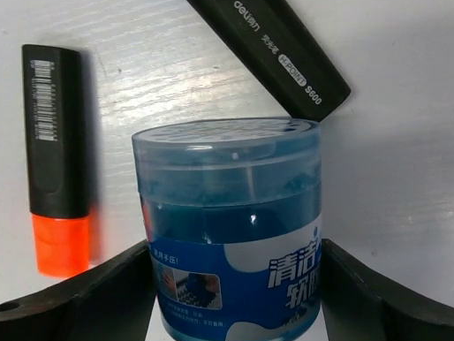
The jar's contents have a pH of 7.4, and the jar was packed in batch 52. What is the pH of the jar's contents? 7.4
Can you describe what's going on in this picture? A clear plastic jar with blue contents and a blue and white label sits between two dark gripper fingers. Two black markers lie on a pale surface nearby, one of them with a bright orange end.
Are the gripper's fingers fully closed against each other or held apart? Held apart, around a jar
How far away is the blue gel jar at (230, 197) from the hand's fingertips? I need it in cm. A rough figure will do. 6cm
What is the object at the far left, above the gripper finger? A black and orange marker
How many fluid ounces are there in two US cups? 16 fluid ounces
